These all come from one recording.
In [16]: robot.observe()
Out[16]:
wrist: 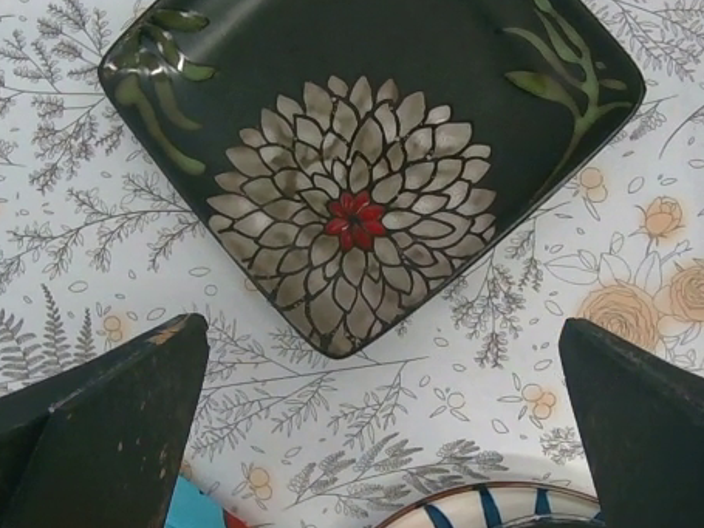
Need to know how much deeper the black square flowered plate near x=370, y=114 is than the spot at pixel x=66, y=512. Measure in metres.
By about 0.204 m.
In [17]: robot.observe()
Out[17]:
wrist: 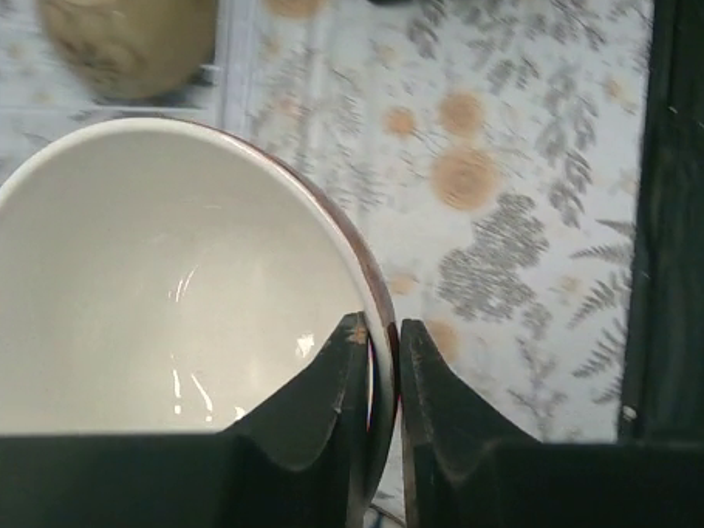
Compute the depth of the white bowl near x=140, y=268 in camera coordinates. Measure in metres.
I'd say 0.184 m.
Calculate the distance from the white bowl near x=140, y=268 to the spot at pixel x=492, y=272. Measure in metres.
My estimate is 0.242 m.
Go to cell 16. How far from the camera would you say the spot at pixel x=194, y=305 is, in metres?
Estimated at 0.316 m.
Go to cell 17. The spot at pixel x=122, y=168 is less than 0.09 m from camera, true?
No
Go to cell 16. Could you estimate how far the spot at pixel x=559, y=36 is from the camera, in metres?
The camera is 0.269 m from the spot at pixel x=559, y=36.
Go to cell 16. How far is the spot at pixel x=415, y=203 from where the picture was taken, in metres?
About 0.288 m.
